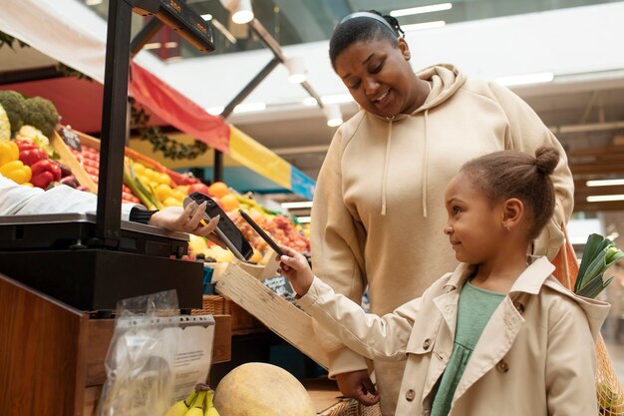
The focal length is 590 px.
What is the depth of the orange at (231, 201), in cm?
406.2
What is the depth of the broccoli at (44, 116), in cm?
305.3
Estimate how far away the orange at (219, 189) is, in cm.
427.0
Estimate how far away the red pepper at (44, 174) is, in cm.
243.4
